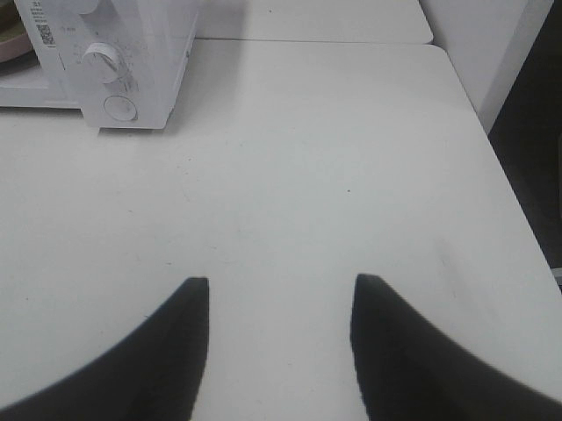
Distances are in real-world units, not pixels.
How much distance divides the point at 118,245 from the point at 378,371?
380mm

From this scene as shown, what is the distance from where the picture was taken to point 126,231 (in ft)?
1.464

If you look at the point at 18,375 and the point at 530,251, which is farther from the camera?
the point at 530,251

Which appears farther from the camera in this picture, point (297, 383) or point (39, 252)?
point (39, 252)

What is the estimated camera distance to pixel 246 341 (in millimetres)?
371

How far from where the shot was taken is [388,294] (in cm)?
10.4

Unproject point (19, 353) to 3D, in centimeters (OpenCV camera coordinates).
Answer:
(-21.2, 13.0, 36.0)

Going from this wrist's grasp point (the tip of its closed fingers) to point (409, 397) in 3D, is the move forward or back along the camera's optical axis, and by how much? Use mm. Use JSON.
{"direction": "back", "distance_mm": 40}

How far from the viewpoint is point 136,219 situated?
0.456 meters

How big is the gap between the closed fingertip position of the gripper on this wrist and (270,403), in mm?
254

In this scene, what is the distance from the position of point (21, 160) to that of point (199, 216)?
0.228 m

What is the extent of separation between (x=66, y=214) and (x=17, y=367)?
0.159m

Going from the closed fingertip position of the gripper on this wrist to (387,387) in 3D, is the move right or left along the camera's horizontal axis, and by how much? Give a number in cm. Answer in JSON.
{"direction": "right", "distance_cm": 2.3}

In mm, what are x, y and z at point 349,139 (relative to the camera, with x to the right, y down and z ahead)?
(86, -67, 551)

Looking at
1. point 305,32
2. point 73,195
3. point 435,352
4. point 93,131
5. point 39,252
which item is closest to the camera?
point 435,352

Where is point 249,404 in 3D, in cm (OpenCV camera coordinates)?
(-2.4, 16.2, 33.8)

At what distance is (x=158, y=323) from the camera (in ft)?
0.293

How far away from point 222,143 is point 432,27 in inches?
18.32

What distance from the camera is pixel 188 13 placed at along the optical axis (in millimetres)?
628

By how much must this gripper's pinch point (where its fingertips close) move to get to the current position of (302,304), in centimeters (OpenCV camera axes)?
(1.9, 6.9, 27.5)

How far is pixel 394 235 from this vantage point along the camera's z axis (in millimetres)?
451

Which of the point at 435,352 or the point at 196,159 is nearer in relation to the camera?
the point at 435,352

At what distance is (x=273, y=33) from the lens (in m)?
0.719

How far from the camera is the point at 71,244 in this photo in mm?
433

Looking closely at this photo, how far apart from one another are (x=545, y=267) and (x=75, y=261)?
0.453 metres

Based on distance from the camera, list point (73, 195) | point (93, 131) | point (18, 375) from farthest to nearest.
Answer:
point (93, 131) > point (73, 195) > point (18, 375)

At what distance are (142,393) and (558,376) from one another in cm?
40.2
